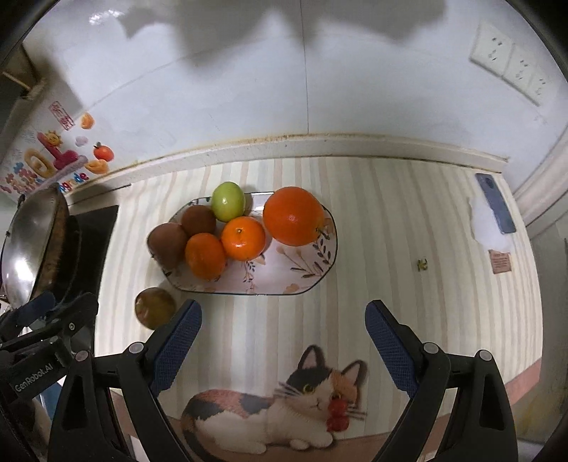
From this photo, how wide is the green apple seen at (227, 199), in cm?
5.1 cm.
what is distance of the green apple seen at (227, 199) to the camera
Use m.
0.297 m.
